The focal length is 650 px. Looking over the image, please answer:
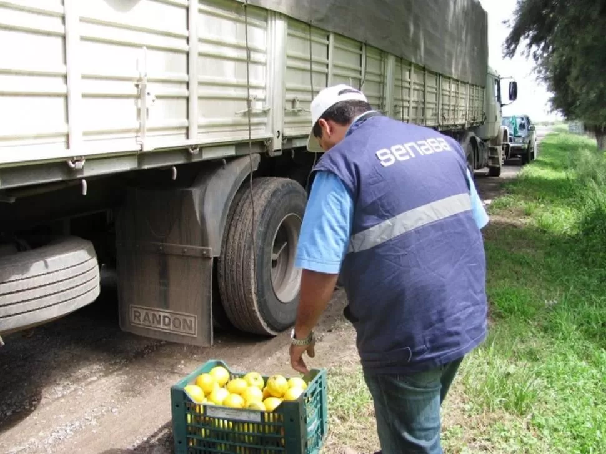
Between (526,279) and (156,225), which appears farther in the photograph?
(526,279)

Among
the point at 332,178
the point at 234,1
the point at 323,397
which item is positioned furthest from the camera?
the point at 234,1

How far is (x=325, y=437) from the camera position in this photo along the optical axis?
131 inches

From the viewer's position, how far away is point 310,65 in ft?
16.3

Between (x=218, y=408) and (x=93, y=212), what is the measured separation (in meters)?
1.62

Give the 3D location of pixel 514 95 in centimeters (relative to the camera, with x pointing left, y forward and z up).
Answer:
(-538, 1662, 334)

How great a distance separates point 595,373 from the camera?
4031mm

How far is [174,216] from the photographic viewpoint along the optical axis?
4.00 meters

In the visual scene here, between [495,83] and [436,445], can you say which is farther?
[495,83]

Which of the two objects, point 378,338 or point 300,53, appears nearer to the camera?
point 378,338

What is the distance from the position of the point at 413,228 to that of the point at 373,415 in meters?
1.69

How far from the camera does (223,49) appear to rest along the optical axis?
3.92 m

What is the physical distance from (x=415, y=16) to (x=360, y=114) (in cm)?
584

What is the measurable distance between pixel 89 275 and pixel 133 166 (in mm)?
589

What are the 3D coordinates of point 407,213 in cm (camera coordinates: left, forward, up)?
(-34, 215, 5)

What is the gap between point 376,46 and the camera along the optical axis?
6383mm

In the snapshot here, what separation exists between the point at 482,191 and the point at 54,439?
12.7 metres

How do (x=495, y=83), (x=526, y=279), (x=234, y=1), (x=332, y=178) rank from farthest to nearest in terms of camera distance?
(x=495, y=83)
(x=526, y=279)
(x=234, y=1)
(x=332, y=178)

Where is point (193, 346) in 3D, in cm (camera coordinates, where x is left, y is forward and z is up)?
(78, 469, -86)

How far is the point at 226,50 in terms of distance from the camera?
13.0 feet

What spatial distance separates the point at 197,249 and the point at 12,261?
4.12 feet

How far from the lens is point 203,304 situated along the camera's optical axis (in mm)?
3994

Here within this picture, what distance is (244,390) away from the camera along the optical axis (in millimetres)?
3039
